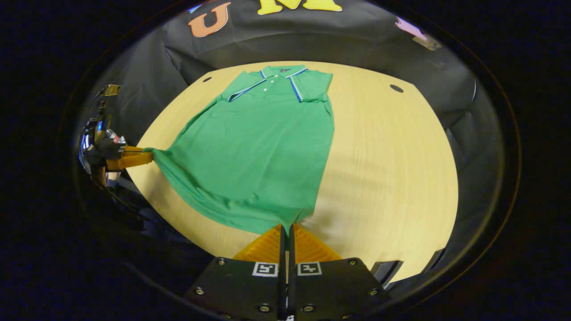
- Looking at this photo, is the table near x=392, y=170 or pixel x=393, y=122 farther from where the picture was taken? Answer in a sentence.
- That would be pixel x=393, y=122.
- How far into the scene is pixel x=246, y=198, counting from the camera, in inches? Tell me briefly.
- 8.4 in.
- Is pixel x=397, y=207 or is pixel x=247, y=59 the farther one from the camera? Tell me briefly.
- Pixel x=247, y=59, I'd say.
